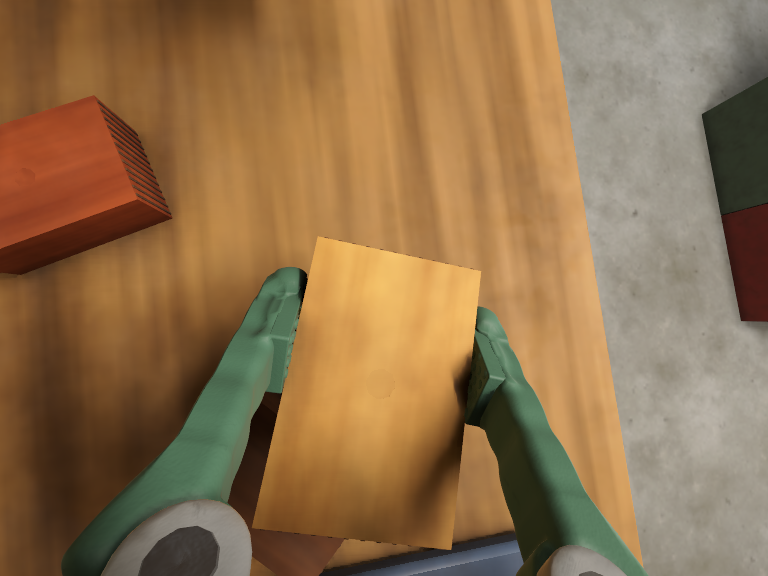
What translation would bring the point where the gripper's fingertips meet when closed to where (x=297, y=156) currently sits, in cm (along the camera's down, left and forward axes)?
(-10.0, 5.6, 8.4)

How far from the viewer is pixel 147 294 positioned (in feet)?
0.666

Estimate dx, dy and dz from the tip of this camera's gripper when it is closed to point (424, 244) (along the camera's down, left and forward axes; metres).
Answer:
(-0.043, -0.028, 0.089)

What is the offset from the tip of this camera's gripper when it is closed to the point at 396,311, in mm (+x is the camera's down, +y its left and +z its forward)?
(-5, -5, -20)

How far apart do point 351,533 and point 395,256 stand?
0.286 feet

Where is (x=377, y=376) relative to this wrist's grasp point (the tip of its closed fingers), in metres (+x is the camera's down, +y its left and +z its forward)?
(0.016, 0.002, -0.026)

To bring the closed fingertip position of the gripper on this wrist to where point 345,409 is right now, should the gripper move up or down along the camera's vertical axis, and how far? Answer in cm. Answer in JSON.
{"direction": "down", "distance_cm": 2.5}

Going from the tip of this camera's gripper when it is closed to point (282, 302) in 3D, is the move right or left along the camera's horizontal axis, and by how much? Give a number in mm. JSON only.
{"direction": "left", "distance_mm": 33}

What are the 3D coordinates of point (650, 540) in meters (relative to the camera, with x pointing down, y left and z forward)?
(0.856, -0.903, 1.134)

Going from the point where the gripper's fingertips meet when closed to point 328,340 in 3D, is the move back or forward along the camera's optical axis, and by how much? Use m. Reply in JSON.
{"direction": "back", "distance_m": 0.026}

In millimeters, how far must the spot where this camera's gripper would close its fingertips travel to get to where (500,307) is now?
120

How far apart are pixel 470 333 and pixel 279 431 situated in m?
0.070

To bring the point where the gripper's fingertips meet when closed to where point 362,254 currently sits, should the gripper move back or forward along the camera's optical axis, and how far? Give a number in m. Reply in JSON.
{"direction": "back", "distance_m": 0.018}

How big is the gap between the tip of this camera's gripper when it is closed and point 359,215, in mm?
106

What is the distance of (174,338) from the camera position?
0.665 ft

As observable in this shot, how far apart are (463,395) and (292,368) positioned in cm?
5.7

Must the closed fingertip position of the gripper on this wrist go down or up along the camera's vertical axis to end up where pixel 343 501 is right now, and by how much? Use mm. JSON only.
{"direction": "down", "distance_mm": 51}

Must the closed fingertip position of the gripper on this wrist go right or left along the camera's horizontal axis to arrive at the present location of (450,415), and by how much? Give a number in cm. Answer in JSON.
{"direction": "right", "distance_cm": 2.3}

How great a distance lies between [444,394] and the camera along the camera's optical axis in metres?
0.112

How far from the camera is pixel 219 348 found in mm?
205
